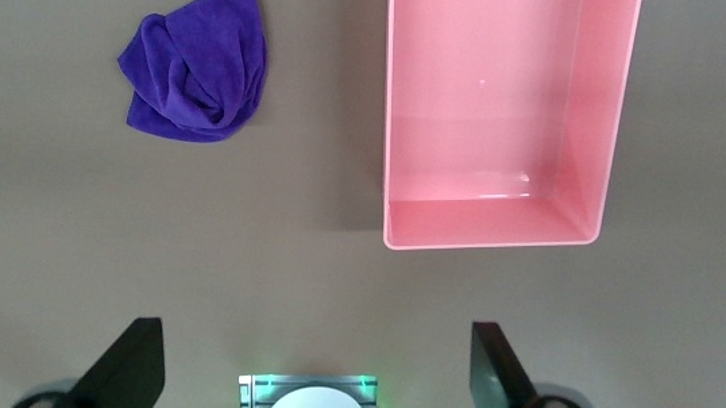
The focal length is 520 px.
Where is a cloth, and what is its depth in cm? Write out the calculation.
Pixel: (193, 61)
Edges: (125, 73), (266, 51)
Span in the image = sqrt((266 - 125)^2 + (73 - 51)^2) = 143 px
Actual span ≈ 15.8 cm
Distance from the camera = focal length * actual span / span in the image = 520 * 15.8 / 143 = 57.5 cm
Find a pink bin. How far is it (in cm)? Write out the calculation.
Pixel: (510, 34)
Edges: (387, 89), (622, 95)
Span in the image = sqrt((622 - 387)^2 + (95 - 89)^2) = 235 px
Actual span ≈ 24.9 cm
Distance from the camera = focal length * actual span / span in the image = 520 * 24.9 / 235 = 55.1 cm
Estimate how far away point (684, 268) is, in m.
0.718
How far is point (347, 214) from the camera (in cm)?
66.1
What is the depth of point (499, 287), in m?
0.711
